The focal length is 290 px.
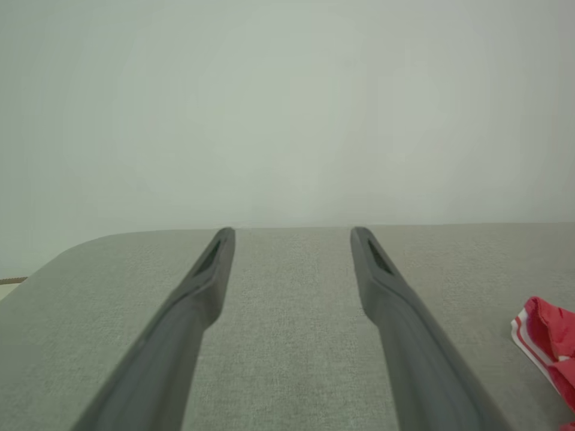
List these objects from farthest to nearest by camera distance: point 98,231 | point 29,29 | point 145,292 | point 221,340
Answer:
point 98,231 → point 29,29 → point 145,292 → point 221,340

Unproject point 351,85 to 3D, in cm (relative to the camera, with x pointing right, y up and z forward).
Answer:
(11.4, 23.3, 51.5)

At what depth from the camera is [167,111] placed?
1.725ft

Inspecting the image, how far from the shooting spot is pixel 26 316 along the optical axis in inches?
11.34

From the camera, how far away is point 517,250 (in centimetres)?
36.8

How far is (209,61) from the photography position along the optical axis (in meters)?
0.496

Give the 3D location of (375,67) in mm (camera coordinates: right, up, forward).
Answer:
(156, 260, 506)

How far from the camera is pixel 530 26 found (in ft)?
1.594

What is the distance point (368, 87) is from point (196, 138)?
32.7 centimetres

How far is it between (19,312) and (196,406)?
0.240 meters

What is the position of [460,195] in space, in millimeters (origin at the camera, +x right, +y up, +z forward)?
(361, 42, 604)

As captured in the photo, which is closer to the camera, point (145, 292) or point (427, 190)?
point (145, 292)

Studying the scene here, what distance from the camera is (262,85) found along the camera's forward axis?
20.17 inches

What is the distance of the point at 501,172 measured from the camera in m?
0.587

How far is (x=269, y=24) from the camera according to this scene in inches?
18.80

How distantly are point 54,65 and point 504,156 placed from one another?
86.2cm

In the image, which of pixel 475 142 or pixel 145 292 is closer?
pixel 145 292

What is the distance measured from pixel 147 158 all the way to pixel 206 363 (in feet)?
1.469

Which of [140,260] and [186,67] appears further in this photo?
[186,67]

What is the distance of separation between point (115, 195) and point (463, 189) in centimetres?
71.0

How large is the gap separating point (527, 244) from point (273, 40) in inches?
19.41

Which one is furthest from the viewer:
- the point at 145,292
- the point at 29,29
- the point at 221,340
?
the point at 29,29

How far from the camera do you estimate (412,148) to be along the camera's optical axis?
563mm
